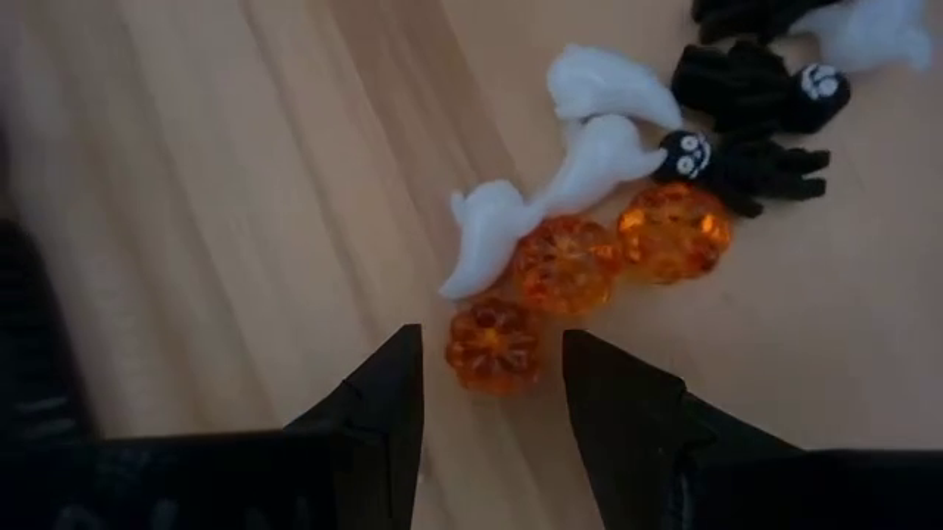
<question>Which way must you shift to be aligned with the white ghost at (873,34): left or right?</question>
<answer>right</answer>
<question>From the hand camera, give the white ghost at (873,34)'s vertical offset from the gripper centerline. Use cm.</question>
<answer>up by 6.7 cm</answer>
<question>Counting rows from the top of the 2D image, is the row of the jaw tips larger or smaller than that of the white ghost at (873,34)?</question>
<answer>larger</answer>
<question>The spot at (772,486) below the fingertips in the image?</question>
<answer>yes</answer>
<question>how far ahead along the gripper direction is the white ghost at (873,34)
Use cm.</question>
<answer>approximately 1.0 cm</answer>
